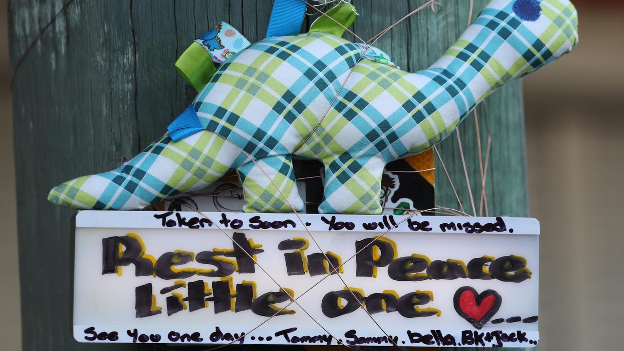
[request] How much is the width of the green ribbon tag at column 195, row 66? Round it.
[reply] About 0.02 metres.
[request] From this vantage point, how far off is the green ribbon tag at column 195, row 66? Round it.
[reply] About 0.44 metres.
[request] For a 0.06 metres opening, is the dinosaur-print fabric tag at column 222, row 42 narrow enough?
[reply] Yes.
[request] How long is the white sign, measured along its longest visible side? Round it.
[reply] About 0.24 metres.
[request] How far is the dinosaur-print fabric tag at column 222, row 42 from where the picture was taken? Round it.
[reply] About 0.44 metres.
